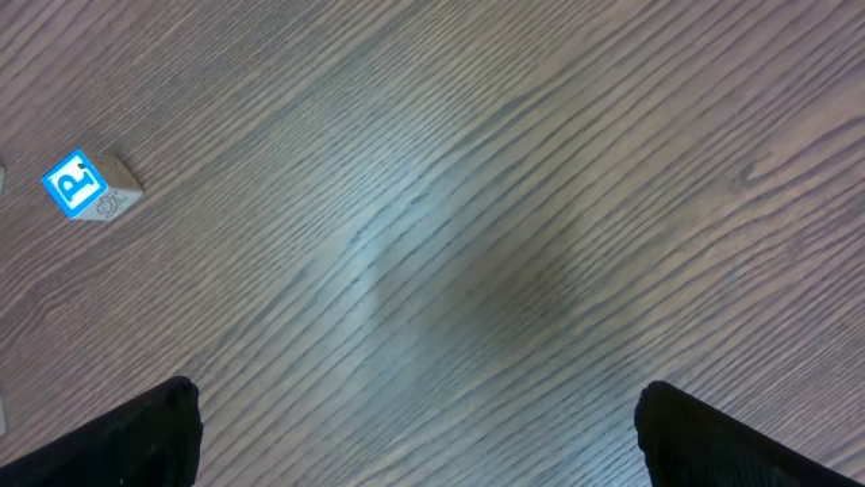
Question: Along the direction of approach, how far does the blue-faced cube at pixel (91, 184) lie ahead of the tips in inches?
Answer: 6.6

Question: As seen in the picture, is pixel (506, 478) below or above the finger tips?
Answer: below

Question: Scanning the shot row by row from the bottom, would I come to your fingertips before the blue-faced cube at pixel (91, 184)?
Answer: yes

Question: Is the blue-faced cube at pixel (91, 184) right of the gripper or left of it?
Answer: left

